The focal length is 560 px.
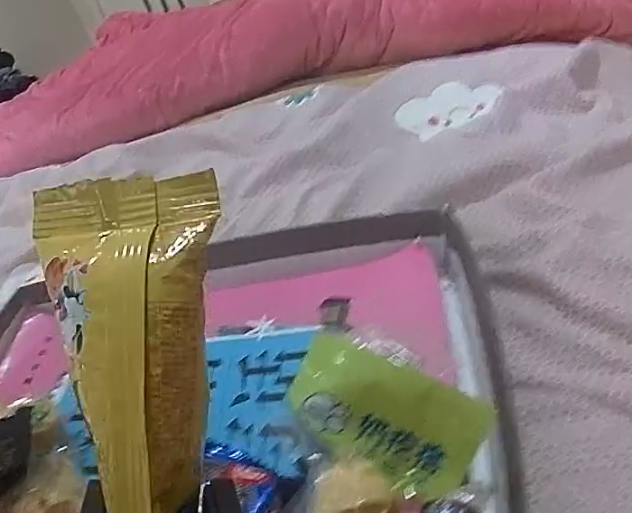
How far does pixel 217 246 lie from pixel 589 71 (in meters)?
0.371

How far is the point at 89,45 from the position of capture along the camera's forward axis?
3.158 meters

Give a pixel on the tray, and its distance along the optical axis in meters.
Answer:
(497,389), 0.212 meters

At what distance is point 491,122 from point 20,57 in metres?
2.813

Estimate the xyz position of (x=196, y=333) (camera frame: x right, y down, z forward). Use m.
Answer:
(-0.022, 0.014, 0.099)

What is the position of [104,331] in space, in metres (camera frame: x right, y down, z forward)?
(-0.037, 0.013, 0.091)

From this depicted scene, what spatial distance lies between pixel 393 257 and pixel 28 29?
3.036 m

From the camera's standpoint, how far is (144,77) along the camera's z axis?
0.715 metres

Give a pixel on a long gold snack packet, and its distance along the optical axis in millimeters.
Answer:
(143, 372), 89 millimeters

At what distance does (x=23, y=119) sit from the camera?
0.738 meters

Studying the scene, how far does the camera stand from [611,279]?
0.255 metres

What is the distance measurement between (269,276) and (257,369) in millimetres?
76

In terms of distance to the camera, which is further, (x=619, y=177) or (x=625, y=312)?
(x=619, y=177)

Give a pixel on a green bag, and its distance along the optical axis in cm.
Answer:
(386, 433), 20.0 cm

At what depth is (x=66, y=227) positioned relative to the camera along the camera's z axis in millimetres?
104

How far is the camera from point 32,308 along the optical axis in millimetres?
363

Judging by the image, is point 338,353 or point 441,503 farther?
point 338,353

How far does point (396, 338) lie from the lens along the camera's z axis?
0.275 meters

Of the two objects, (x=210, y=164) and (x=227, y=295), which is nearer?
(x=227, y=295)

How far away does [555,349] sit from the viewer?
0.243 meters
